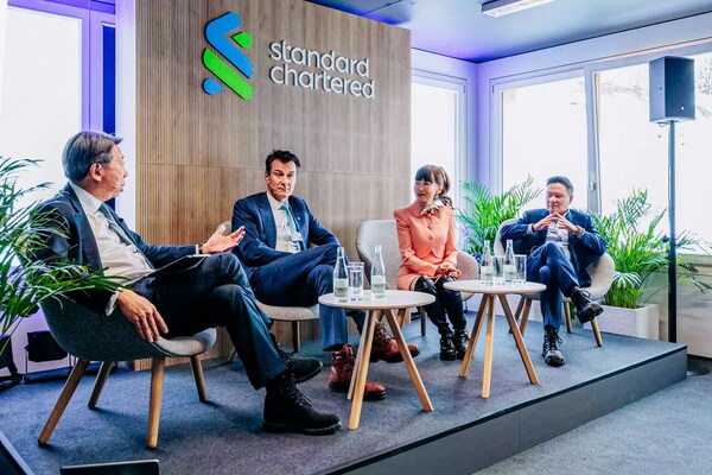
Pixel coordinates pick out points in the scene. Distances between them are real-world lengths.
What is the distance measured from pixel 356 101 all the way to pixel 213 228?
62.3 inches

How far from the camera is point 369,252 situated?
443cm

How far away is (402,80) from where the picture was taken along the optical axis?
207 inches

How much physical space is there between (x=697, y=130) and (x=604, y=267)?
164cm

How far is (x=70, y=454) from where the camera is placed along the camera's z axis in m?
2.43

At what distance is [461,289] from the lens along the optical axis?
3320 millimetres

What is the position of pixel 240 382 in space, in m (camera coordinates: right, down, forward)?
(-0.63, 0.79, 3.43)

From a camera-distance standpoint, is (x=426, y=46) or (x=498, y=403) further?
(x=426, y=46)

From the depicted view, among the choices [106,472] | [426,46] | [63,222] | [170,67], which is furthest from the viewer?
[426,46]

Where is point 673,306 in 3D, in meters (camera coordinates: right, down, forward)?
(2.30, 0.50, 4.57)

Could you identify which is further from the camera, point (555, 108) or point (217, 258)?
point (555, 108)

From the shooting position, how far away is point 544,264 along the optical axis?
4242mm

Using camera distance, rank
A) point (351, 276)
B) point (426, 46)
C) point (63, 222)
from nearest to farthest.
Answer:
point (63, 222), point (351, 276), point (426, 46)

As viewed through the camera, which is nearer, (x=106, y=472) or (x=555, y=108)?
(x=106, y=472)

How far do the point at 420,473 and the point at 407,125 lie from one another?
338 centimetres

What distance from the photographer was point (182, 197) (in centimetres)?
395

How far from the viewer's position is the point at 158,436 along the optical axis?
260cm

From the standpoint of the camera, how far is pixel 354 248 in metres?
4.91

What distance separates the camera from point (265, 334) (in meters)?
2.54

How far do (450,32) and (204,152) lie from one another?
8.84 ft

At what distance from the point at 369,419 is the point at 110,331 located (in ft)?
3.78

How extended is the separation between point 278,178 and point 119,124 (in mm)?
1062

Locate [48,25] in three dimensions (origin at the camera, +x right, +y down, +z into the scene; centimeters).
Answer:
(-198, -136, 405)
